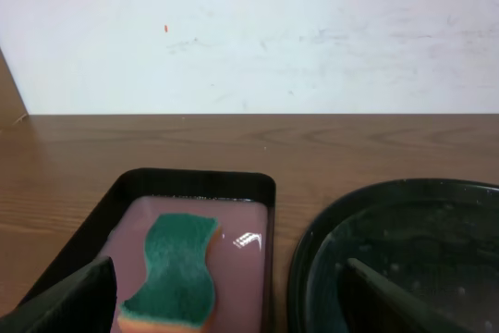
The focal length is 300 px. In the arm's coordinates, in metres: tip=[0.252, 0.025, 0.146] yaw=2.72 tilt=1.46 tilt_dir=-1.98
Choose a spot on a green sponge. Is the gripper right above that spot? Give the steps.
Green sponge: at (176, 268)
Where the gripper would land: below the picture
Gap right in the picture ≈ -0.050 m
Gap up in the picture ≈ 0.109 m
Picture right, in the arm's axes = (cos(yaw), sin(yaw)) = (cos(2.72), sin(2.72)) = (-0.912, 0.409)
Picture up, in the arm's axes = (-sin(yaw), cos(yaw)) = (-0.409, -0.912)
Move = gap right × picture right + gap up × picture up = -0.050 × (-0.912, 0.409) + 0.109 × (-0.409, -0.912) = (0.001, -0.120) m
New position = tip + move = (0.252, 0.025) + (0.001, -0.120) = (0.253, -0.095) m
Distance to move = √(0.001² + (-0.120)²) = 0.120 m
Lined up (within 0.02 m)? 0.120 ≥ 0.02, so no
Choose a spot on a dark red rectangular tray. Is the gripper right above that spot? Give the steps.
Dark red rectangular tray: at (198, 180)
Where the gripper would land: below the picture
Gap right in the picture ≈ -0.043 m
Gap up in the picture ≈ 0.239 m
Picture right, in the arm's axes = (cos(yaw), sin(yaw)) = (cos(2.72), sin(2.72)) = (-0.912, 0.409)
Picture up, in the arm's axes = (-sin(yaw), cos(yaw)) = (-0.409, -0.912)
Move = gap right × picture right + gap up × picture up = -0.043 × (-0.912, 0.409) + 0.239 × (-0.409, -0.912) = (-0.059, -0.236) m
New position = tip + move = (0.252, 0.025) + (-0.059, -0.236) = (0.193, -0.211) m
Distance to move = √((-0.059)² + (-0.236)²) = 0.243 m
Lined up (within 0.02 m)? 0.243 ≥ 0.02, so no
